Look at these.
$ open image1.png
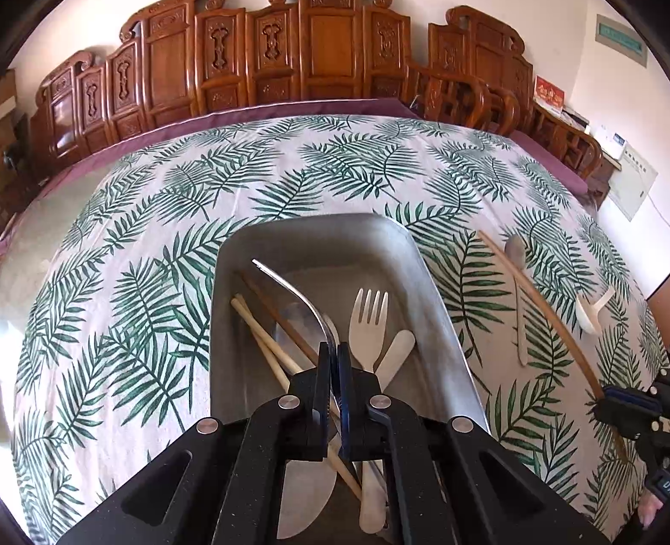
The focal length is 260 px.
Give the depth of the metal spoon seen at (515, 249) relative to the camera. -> 22.6 centimeters
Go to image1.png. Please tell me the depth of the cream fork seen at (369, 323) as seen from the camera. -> 16.9 centimeters
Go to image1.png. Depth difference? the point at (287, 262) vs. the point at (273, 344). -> 4.1 centimeters
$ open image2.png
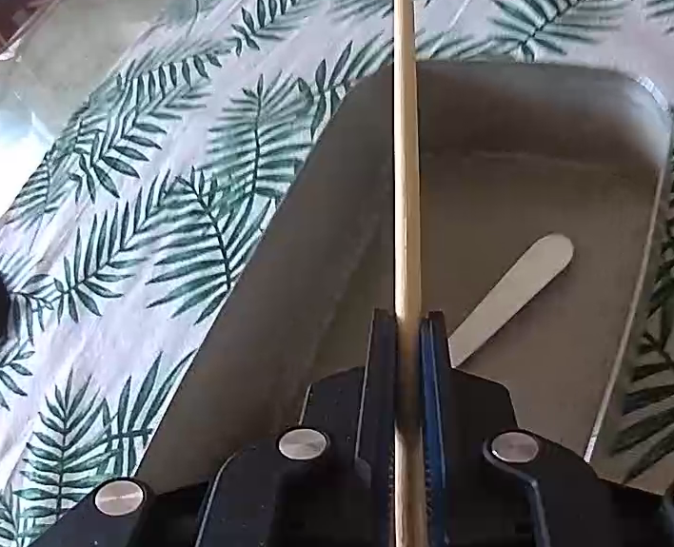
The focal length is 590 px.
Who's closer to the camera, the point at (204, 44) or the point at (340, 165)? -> the point at (340, 165)
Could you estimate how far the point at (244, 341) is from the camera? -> 19.6 centimeters
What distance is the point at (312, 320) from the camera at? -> 22.1 centimeters
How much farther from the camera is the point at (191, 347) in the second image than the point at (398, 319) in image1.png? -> 7.9 centimeters
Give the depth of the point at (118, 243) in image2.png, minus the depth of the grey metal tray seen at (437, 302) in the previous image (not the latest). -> 18.8 centimeters
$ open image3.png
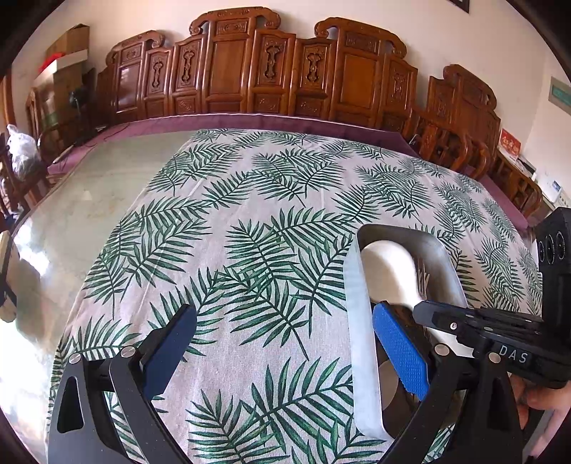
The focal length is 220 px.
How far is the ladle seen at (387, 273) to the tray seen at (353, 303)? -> 4.2 centimeters
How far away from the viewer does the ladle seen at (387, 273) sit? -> 18.5 centimeters
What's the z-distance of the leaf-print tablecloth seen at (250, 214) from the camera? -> 29.4 centimeters
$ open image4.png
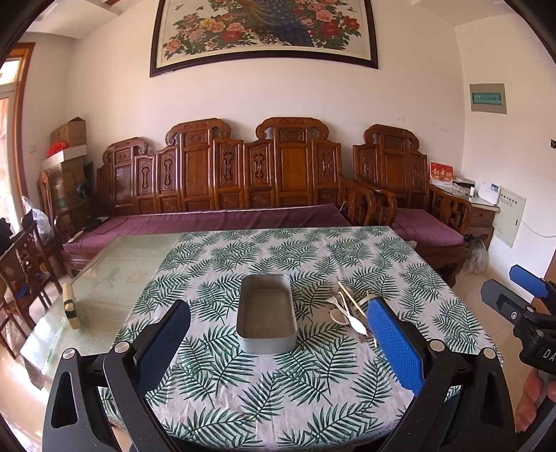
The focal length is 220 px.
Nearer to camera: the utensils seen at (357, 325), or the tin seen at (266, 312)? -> the utensils
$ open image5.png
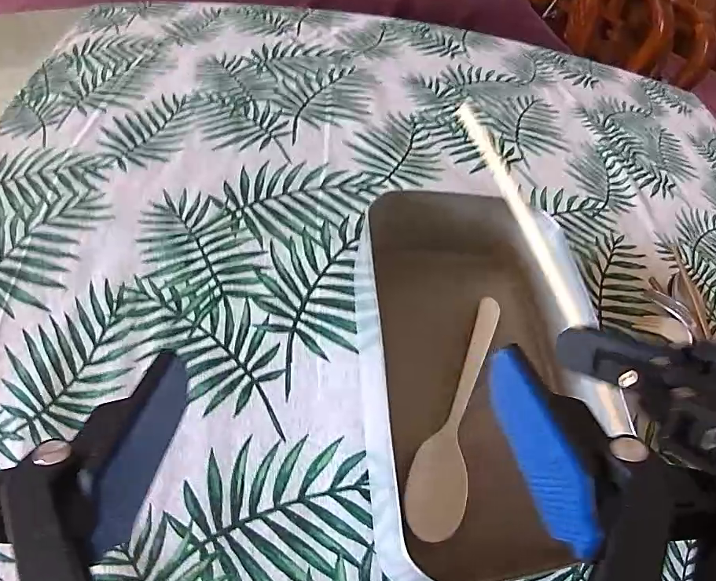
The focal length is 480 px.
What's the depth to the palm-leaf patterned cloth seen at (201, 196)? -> 31.5 centimeters
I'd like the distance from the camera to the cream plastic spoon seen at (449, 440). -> 23.6 centimeters
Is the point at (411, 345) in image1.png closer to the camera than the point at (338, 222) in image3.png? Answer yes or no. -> yes
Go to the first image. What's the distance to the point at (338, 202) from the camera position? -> 27.0 centimeters
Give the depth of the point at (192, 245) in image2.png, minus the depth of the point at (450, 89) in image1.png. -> -34.6 centimeters
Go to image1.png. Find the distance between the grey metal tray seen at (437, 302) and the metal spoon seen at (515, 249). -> 16.5 centimeters
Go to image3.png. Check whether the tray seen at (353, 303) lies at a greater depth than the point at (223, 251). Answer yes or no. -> no
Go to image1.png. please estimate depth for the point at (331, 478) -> 10.9 centimeters
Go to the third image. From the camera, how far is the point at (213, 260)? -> 23.7 centimeters
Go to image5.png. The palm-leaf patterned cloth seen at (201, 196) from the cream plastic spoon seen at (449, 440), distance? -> 22.2 centimeters
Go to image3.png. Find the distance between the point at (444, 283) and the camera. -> 20.1 centimeters
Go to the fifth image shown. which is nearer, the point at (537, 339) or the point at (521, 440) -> the point at (521, 440)
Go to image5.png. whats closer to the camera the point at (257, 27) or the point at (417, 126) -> the point at (417, 126)
